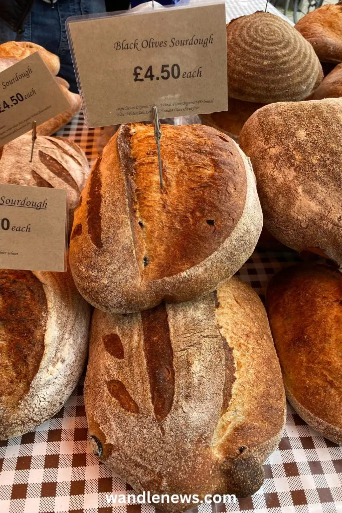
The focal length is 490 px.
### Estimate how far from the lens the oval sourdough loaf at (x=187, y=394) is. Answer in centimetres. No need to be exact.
46 centimeters

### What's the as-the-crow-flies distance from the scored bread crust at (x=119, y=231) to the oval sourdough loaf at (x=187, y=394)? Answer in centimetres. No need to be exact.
17 centimeters

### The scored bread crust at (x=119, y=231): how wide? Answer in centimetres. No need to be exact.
20 centimeters

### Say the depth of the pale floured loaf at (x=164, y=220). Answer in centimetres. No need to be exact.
48 centimeters

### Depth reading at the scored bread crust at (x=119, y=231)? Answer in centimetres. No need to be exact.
48 centimeters

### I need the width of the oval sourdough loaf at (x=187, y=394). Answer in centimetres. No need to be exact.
20 centimeters

